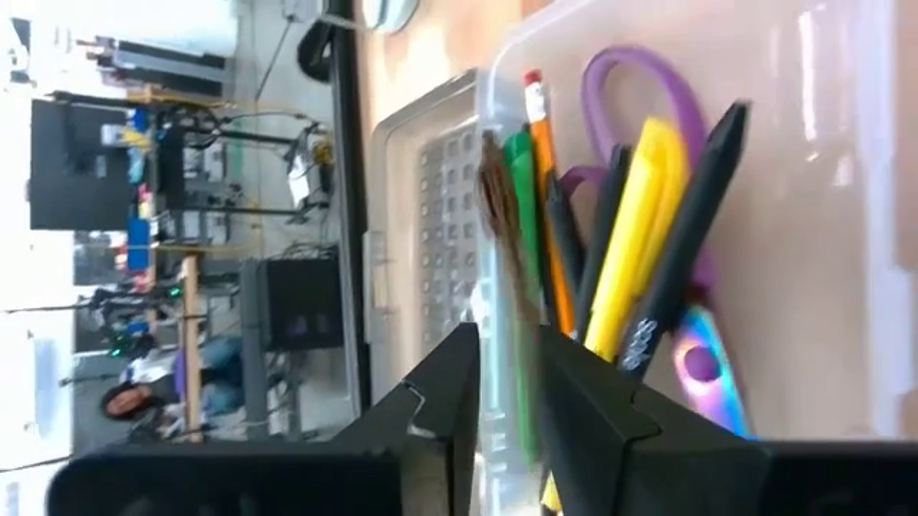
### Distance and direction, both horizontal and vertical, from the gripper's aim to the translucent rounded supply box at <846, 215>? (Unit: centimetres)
9.6 to the right; 2.4 up

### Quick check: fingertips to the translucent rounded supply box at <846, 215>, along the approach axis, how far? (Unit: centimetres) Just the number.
2.8

